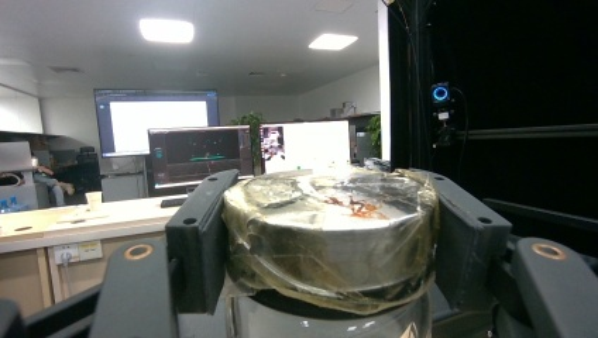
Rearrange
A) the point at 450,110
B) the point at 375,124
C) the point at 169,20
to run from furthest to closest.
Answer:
the point at 375,124, the point at 169,20, the point at 450,110

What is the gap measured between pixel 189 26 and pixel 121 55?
1.318 m

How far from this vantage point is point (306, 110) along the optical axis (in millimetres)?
6639

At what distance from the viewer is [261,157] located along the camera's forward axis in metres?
1.840

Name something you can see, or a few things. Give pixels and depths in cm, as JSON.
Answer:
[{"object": "foil-wrapped lid", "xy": [332, 233], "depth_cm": 6.6}]

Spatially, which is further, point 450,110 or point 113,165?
point 113,165

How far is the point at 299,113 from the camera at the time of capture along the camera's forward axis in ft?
21.694

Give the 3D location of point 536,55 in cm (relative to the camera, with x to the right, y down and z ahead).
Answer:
(75.0, -36.1, 95.7)

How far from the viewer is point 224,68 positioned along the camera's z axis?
4.931 metres

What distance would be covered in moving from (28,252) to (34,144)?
462.4 centimetres

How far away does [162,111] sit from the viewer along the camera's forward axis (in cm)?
394.6

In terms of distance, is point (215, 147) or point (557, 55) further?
point (215, 147)

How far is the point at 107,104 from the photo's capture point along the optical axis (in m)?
3.696

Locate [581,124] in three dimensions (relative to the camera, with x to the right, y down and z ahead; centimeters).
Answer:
(78.9, -12.7, 84.8)

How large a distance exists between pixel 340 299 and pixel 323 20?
395.2 centimetres

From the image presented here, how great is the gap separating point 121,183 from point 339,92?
154.32 inches

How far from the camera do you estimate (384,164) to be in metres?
1.908

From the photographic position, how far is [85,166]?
516.1 centimetres
